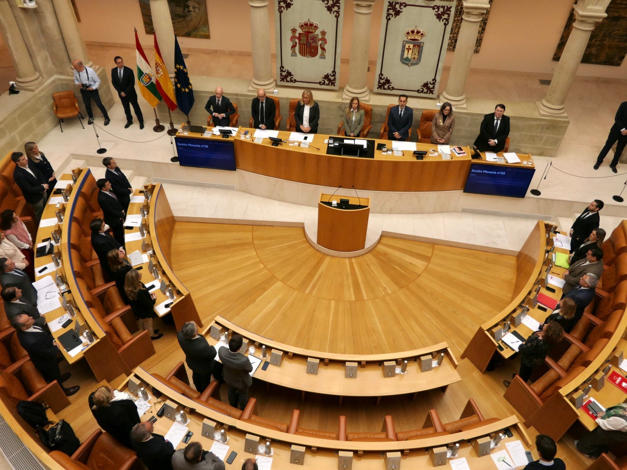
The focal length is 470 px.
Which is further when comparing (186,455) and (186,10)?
(186,10)

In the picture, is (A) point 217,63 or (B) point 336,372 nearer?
(B) point 336,372

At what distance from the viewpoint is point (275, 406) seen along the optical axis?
5699 millimetres

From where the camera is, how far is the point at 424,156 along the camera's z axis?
26.9 feet

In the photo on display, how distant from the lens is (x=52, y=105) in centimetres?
1005

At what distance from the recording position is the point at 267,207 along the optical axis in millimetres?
8906

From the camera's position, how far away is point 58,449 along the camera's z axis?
447cm

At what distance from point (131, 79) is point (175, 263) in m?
4.30

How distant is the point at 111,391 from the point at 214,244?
13.3ft

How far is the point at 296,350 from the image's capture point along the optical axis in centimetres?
539

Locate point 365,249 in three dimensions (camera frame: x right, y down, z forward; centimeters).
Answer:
(90, 26, 814)

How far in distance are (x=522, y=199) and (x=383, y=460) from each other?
19.3 ft

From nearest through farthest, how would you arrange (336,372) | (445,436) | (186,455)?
(186,455) < (445,436) < (336,372)

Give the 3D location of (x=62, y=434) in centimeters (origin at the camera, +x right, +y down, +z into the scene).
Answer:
(-241, 191, 448)

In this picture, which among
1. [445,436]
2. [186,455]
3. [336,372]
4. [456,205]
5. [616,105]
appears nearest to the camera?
[186,455]

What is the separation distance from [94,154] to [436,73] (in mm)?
7091

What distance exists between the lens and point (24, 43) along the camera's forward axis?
955 centimetres

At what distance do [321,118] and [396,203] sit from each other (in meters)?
2.68

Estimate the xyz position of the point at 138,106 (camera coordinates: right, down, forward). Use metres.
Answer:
(-3.74, -2.75, 9.98)

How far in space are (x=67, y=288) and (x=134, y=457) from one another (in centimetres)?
257

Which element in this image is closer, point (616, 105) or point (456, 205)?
point (456, 205)

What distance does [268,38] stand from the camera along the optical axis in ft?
31.0

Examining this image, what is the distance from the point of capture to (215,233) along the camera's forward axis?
27.9 ft
